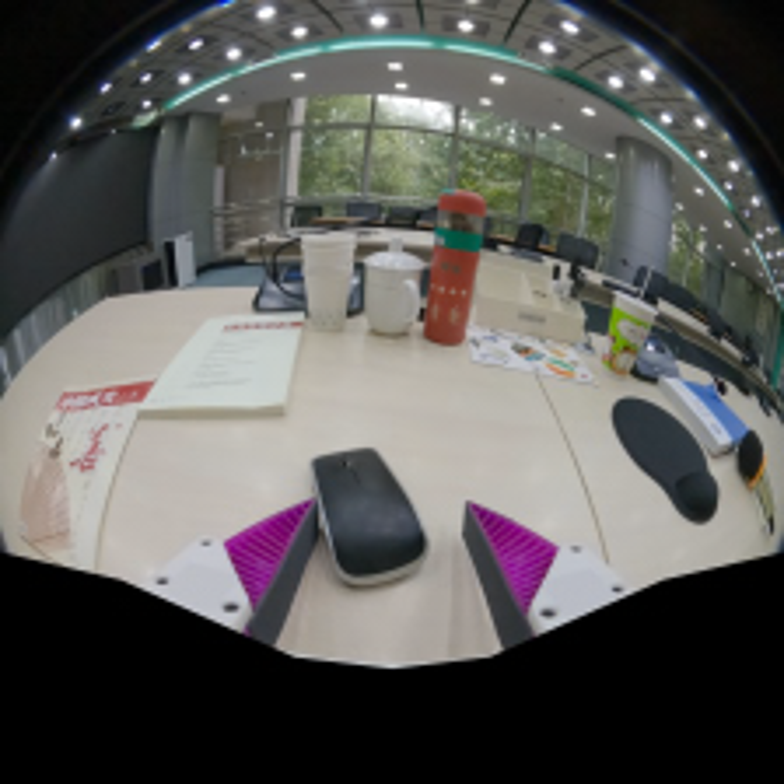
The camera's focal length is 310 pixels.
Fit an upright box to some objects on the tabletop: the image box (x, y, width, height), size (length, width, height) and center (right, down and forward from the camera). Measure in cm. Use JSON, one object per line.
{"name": "black computer mouse", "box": [312, 448, 115, 136], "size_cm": [9.3, 5.5, 3.1], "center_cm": [-1.9, 8.1, 18.6]}

